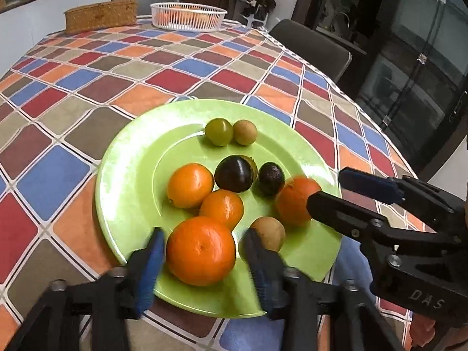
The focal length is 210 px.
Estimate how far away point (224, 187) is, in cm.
14.7
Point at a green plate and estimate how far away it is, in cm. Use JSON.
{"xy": [125, 187], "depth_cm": 15.1}
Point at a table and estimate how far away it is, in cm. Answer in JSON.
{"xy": [70, 91], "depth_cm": 25.0}
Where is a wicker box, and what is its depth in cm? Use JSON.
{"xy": [101, 15], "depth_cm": 46.2}
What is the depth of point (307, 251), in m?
0.141
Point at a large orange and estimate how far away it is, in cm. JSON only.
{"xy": [200, 251], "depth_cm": 9.6}
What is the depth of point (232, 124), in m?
0.220
